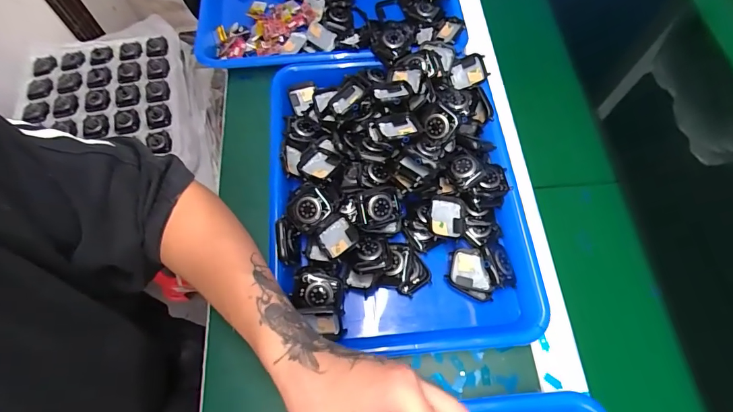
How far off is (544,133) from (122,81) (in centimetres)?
75.8

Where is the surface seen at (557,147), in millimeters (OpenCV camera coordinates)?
(356, -109, 753)

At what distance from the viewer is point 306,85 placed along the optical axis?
18.97 inches

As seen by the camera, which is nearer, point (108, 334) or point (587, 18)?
point (108, 334)

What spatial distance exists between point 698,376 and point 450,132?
840 mm

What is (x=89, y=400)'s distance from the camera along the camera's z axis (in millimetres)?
303

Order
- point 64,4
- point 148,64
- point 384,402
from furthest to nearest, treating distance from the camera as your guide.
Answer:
1. point 64,4
2. point 148,64
3. point 384,402

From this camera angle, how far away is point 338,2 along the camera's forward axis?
53.1cm

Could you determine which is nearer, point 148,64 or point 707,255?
point 148,64

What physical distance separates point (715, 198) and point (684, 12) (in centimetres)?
34.7

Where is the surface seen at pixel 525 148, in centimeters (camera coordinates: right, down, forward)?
(30.6, -11.1, 78.1)

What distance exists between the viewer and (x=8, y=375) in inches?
9.94

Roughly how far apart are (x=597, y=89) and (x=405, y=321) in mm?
787

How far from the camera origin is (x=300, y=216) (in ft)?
1.280

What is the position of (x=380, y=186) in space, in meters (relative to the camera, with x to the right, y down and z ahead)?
(0.013, -0.019, 0.391)

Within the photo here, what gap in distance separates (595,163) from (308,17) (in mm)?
555

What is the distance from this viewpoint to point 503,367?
14.47 inches

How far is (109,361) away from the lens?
0.334 m

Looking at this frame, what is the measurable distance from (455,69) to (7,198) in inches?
16.65

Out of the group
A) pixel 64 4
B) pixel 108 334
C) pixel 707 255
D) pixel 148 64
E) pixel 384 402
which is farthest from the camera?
pixel 64 4

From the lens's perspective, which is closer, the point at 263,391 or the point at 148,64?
the point at 263,391

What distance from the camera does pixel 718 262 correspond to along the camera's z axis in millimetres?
795

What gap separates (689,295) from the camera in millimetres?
833
